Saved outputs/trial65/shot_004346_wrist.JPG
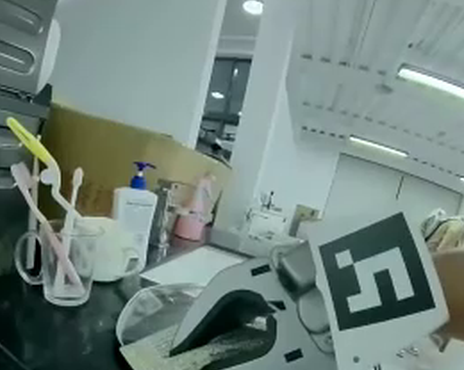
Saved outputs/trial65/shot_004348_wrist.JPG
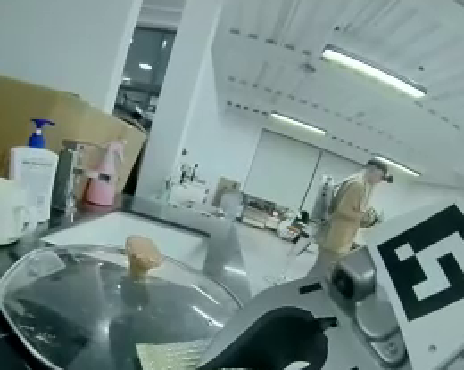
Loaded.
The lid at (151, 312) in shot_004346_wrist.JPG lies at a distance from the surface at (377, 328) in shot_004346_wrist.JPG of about 28 cm.
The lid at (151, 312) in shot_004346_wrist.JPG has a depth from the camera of 32 cm.
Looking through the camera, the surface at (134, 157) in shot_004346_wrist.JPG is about 72 cm away.
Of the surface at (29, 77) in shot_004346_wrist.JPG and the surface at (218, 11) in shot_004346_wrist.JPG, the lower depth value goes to the surface at (29, 77) in shot_004346_wrist.JPG.
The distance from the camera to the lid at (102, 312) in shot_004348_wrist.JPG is 24 cm.
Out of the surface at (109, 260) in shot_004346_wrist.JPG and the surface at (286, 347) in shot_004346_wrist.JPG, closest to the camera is the surface at (286, 347) in shot_004346_wrist.JPG.
